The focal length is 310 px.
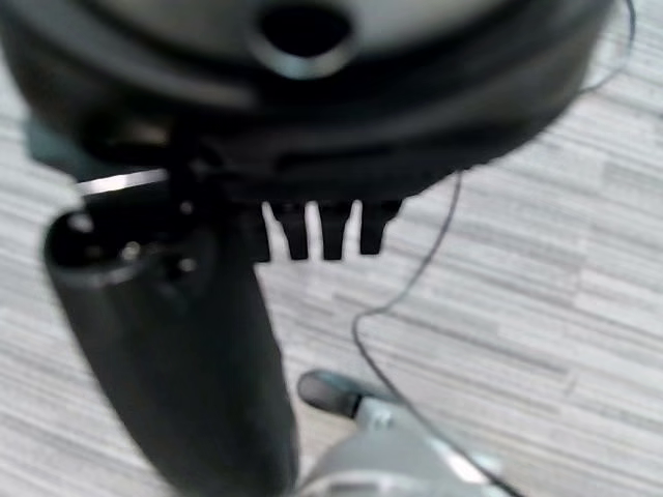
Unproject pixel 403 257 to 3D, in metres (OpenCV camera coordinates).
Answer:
(0.140, -0.004, 0.587)

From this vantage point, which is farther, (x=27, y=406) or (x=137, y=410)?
(x=27, y=406)

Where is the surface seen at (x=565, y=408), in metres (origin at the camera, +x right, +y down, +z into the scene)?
(0.416, 0.263, 0.547)

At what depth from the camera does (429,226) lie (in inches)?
23.29

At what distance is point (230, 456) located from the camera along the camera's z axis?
0.088 metres

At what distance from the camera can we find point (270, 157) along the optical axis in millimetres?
55

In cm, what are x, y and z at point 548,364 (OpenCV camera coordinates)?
(39.2, 18.9, 55.6)

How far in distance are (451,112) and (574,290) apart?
680mm

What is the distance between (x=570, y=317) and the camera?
565mm

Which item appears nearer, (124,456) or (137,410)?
(137,410)

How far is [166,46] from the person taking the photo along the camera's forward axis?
4.2 cm

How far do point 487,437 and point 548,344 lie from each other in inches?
7.82

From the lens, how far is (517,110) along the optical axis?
5.0 centimetres

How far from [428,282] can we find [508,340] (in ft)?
0.570

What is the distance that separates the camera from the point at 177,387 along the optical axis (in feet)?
0.226

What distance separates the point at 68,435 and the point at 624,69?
127.4 centimetres

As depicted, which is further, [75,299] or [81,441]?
[81,441]

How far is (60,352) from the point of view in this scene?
0.585 m

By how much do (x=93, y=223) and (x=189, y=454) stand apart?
0.063m

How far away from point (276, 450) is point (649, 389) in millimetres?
758

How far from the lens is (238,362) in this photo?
3.02 inches
